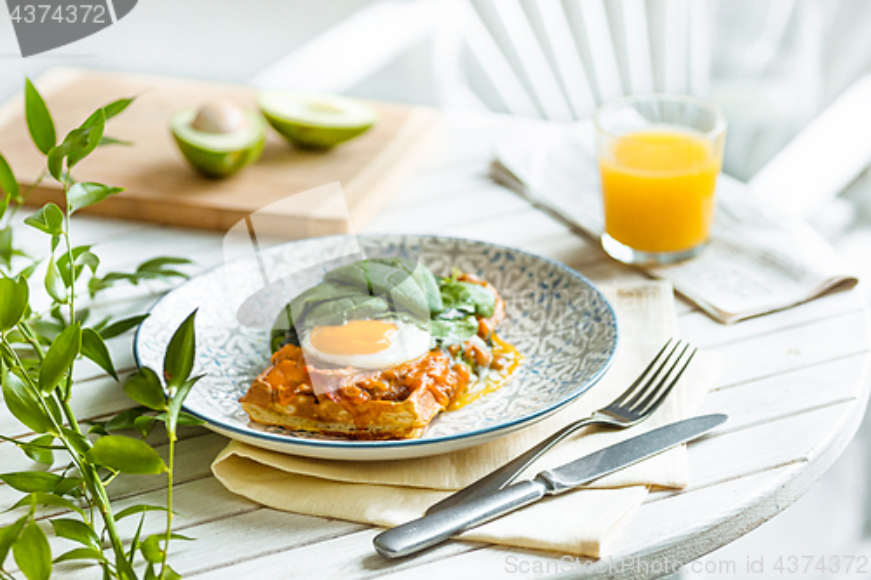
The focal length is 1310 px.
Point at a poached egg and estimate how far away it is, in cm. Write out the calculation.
Location: (366, 343)
Endpoints: (302, 345), (429, 342)
Size in pixels = sqrt((429 - 302)^2 + (345 - 342)^2) = 127 px
Physical size: about 6.7 cm
Distance = focal length * physical size / size in pixels = 1310 * 6.7 / 127 = 69.1 cm
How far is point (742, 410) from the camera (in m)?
0.696
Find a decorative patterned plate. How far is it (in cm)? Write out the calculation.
Location: (293, 267)
Endpoints: (136, 337), (614, 337)
Size in pixels = 614 - 136 = 478 px
Physical size: about 27.6 cm
Distance = focal length * physical size / size in pixels = 1310 * 27.6 / 478 = 75.6 cm
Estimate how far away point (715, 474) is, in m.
0.644
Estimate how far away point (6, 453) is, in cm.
68.1
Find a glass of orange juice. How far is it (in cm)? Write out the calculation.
Location: (657, 176)
Endpoints: (652, 263), (664, 94)
Size in pixels = sqrt((664 - 652)^2 + (263 - 94)^2) = 169 px
Physical size: about 11.3 cm
Distance = focal length * physical size / size in pixels = 1310 * 11.3 / 169 = 87.6 cm
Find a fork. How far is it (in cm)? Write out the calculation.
Location: (605, 415)
Endpoints: (427, 512), (695, 352)
Size in pixels = sqrt((695 - 427)^2 + (512 - 352)^2) = 312 px
Physical size: about 16.7 cm
Distance = focal length * physical size / size in pixels = 1310 * 16.7 / 312 = 70.1 cm
